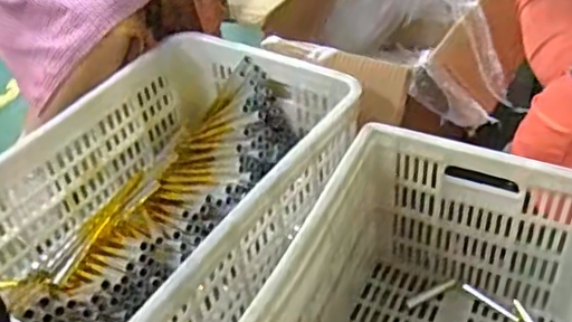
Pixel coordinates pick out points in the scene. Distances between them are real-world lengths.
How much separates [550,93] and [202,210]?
0.48 m

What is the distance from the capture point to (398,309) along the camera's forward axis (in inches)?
35.36

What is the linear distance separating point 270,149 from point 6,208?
368 millimetres

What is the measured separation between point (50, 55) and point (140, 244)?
1.185ft

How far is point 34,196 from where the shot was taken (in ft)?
2.85

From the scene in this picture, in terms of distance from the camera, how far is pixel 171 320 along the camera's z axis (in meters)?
0.67

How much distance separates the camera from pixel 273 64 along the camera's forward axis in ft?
3.08

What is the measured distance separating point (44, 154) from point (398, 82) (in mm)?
501

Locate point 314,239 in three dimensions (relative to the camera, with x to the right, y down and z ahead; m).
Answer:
(0.032, 0.087, 0.705)

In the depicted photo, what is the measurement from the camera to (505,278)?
86.8 centimetres

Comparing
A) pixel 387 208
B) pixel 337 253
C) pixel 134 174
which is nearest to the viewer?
pixel 337 253

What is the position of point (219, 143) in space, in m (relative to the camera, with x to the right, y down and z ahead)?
(-0.099, -0.026, 0.952)

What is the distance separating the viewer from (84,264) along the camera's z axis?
93.5 cm

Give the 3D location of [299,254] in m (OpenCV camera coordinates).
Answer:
(0.015, 0.100, 0.684)

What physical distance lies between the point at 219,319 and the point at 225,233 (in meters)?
0.12

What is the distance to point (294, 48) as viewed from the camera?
0.95m

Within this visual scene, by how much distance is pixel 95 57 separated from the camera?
37.68 inches

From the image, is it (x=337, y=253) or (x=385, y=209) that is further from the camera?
(x=385, y=209)

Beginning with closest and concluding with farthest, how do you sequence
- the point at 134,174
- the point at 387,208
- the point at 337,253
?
the point at 337,253, the point at 387,208, the point at 134,174

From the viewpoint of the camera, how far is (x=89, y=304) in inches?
30.16

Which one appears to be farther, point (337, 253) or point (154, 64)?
point (154, 64)

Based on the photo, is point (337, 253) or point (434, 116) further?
point (434, 116)

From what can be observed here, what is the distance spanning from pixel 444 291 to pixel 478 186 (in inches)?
7.70
